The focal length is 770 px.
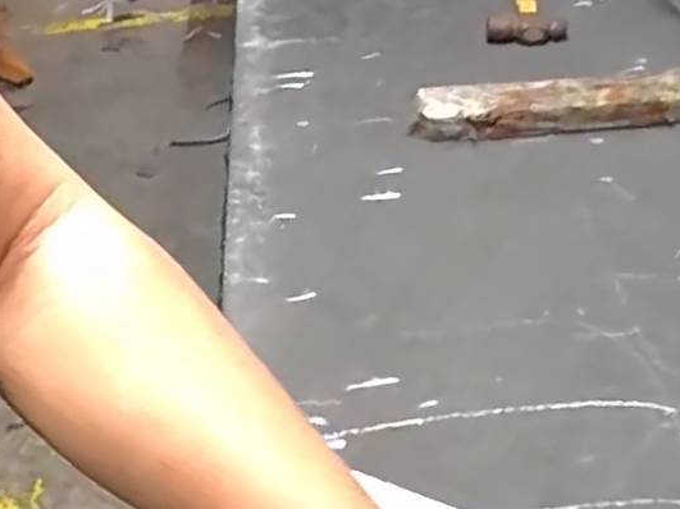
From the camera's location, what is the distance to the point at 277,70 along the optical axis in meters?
0.74

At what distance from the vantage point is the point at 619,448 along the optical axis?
1.395ft

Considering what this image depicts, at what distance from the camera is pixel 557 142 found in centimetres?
62.7

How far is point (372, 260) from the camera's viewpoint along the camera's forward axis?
1.788 feet

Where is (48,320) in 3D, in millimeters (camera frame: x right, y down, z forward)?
(-108, 24, 288)

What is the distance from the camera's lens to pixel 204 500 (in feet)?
0.93

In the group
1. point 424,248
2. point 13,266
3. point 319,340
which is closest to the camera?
point 13,266

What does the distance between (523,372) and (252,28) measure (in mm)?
481

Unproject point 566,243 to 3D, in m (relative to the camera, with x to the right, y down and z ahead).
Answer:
(0.163, -0.008, 0.547)

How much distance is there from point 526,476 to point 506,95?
0.33m

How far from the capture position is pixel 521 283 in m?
0.51

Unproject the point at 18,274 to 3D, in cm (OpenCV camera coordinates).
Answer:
(-11.8, 0.7, 28.7)

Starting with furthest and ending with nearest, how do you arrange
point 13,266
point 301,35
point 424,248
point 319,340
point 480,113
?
point 301,35 → point 480,113 → point 424,248 → point 319,340 → point 13,266

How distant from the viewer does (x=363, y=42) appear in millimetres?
752

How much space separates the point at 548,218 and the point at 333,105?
22.5 cm

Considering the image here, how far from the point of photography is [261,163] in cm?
63.2

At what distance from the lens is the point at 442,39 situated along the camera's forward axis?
2.517 ft

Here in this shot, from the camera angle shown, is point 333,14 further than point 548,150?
Yes

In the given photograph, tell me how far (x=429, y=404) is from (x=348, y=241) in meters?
0.15

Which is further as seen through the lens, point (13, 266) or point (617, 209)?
point (617, 209)

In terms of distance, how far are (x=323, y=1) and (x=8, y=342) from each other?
2.075 ft

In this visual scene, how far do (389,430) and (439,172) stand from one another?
246 millimetres

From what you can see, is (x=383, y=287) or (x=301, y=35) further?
(x=301, y=35)
